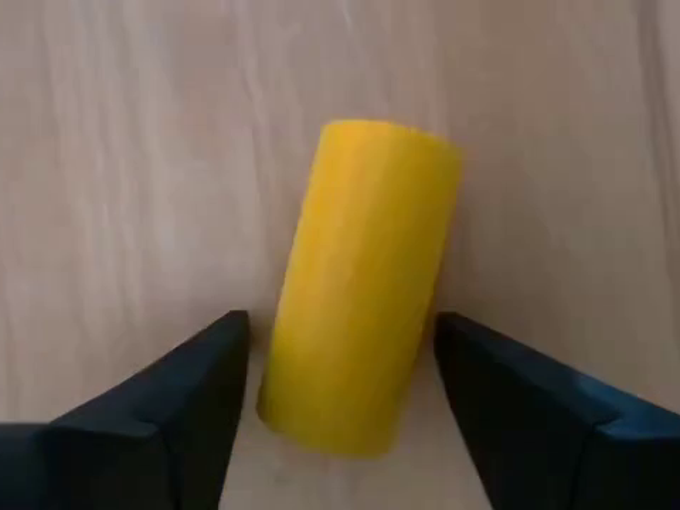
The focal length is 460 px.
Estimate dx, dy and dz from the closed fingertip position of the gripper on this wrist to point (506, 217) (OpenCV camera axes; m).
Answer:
(0.038, -0.029, 0.000)

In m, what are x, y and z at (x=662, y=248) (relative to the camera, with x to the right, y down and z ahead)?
(0.074, -0.001, 0.112)

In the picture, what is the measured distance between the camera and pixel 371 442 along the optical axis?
0.085 meters

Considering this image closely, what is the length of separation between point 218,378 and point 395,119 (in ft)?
0.229

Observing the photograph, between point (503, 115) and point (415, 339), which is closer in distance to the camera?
point (415, 339)

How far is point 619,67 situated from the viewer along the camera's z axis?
112 mm

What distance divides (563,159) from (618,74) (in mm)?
24

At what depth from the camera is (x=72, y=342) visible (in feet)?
0.340

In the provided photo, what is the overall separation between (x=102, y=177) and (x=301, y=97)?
0.051m

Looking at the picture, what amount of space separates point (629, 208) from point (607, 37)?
4.0cm

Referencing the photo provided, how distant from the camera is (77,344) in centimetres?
10.4

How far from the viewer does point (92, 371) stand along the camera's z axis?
0.104 meters

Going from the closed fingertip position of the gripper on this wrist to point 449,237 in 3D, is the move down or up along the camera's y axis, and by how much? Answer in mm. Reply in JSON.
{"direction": "up", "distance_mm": 24}

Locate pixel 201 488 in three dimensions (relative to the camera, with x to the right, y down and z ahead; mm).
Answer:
(-22, 38, 72)

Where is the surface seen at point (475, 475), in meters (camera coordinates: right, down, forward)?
(0.031, 0.052, 0.109)

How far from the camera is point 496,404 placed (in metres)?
0.082

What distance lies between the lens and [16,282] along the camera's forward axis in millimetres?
103

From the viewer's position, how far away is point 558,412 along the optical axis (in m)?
0.066

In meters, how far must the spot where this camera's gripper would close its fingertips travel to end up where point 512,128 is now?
0.063

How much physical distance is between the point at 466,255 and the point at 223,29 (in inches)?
3.07

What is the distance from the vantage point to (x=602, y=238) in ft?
0.366

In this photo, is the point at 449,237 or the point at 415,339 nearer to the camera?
the point at 415,339

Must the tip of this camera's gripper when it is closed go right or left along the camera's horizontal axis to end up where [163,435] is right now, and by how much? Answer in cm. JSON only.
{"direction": "left", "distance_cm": 2.3}

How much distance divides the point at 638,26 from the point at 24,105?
14.5 cm
